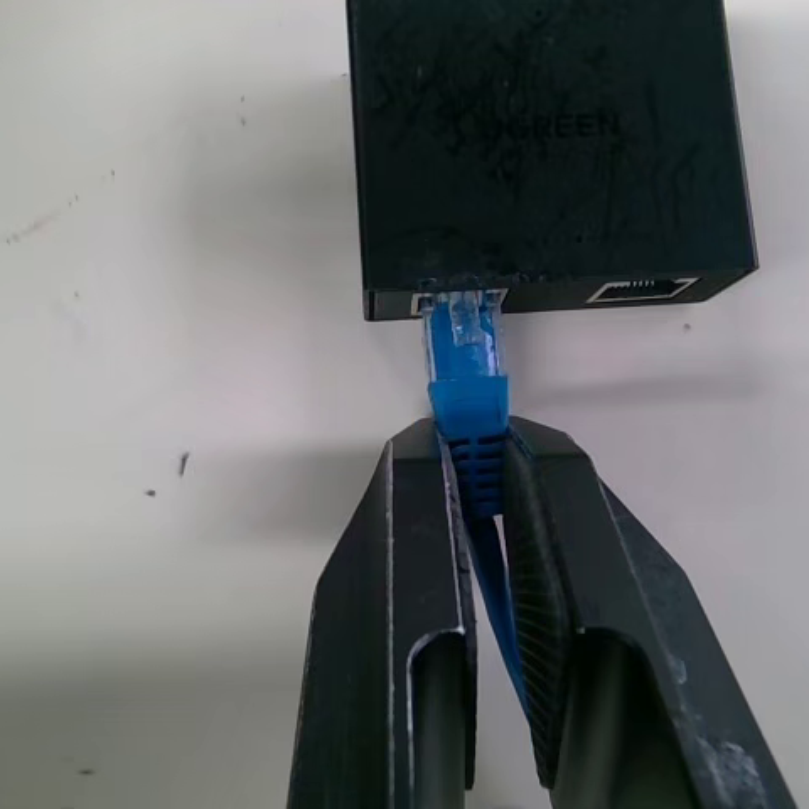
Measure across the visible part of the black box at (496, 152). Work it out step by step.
Physical size ≈ 5.1 cm
Edge pixels: (358, 160), (738, 139)
Apparent size = √((738 − 358)² + (160 − 139)²) = 381 px
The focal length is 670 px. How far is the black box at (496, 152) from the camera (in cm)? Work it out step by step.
Distance = focal length × physical size ÷ apparent size = 670 × 5.1 ÷ 381 = 9.0 cm
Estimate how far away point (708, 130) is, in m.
0.09
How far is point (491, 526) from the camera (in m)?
0.09
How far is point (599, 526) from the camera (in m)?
0.07
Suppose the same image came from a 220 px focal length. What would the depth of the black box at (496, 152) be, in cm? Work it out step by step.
Distance = focal length × physical size ÷ apparent size = 220 × 5.1 ÷ 381 = 2.9 cm
